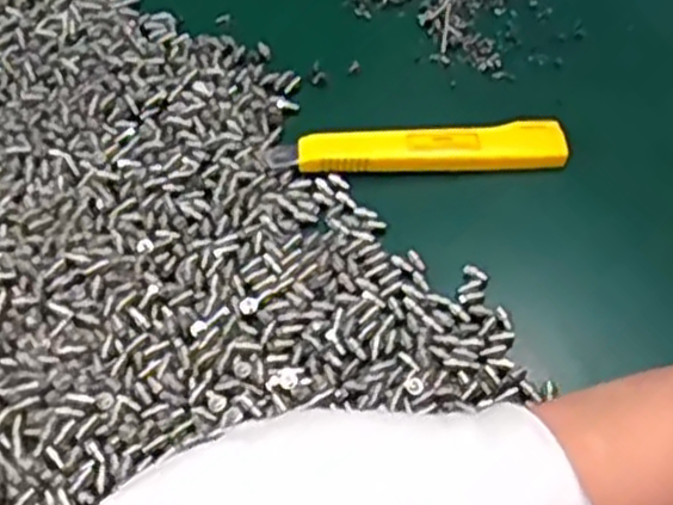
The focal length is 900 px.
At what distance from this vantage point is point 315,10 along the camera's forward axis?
44.8cm

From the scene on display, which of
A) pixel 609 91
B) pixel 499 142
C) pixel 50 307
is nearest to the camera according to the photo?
pixel 50 307

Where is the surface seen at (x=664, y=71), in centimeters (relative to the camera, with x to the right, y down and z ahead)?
(16.2, -9.0, 43.5)

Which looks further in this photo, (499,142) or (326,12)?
(326,12)

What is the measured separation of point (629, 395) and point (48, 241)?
0.225m

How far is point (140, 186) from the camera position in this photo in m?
0.376

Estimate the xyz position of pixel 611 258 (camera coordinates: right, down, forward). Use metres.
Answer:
(0.121, 0.003, 0.389)

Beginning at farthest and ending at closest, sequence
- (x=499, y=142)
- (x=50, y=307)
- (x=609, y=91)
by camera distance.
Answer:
(x=609, y=91), (x=499, y=142), (x=50, y=307)

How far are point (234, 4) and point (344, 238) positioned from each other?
0.157 m

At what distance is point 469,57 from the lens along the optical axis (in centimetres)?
42.7

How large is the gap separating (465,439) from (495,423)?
1.0 cm

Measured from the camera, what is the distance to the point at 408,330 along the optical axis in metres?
0.335

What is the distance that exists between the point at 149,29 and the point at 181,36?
0.017m

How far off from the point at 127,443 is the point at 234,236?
0.093 meters

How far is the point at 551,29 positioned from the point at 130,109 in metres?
0.207

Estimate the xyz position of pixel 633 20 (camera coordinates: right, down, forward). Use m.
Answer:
(0.151, -0.118, 0.447)

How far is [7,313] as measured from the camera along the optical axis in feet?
1.098

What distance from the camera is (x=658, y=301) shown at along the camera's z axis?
38.6cm

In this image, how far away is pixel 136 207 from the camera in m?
0.370

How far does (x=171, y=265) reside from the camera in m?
0.353

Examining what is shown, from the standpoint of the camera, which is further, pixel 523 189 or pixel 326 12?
pixel 326 12

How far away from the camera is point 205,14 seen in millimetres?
443
